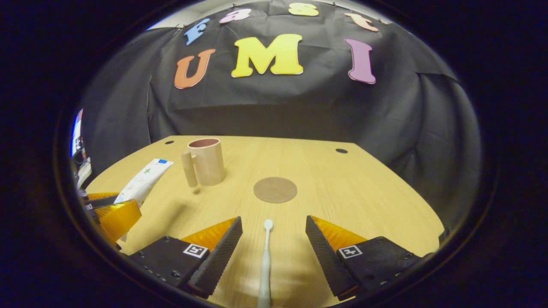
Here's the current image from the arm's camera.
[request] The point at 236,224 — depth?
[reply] 5.0 in
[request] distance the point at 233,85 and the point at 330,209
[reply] 27.9 in
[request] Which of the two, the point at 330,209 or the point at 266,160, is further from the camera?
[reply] the point at 266,160
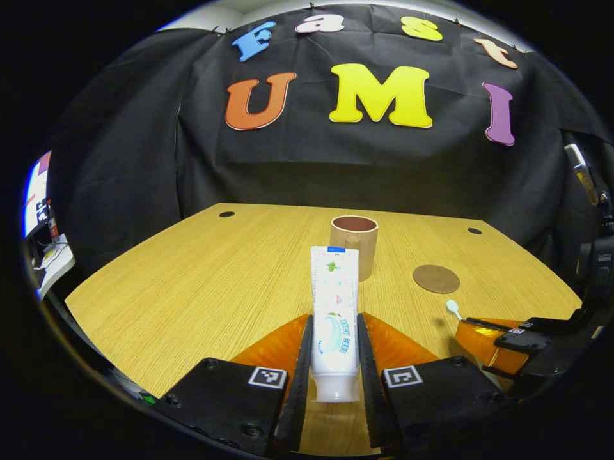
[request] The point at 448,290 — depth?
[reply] 9.8 in
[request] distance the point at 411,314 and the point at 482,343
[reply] 4.5 in
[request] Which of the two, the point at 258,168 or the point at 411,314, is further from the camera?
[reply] the point at 258,168
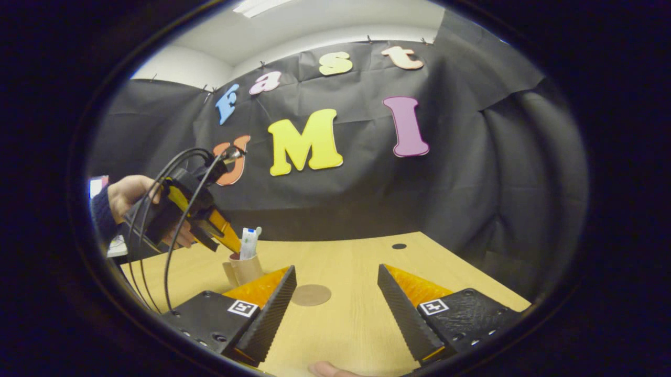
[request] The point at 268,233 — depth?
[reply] 30.7 in
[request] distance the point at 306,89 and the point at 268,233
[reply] 34.9 in
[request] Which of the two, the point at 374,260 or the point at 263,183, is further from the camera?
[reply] the point at 263,183
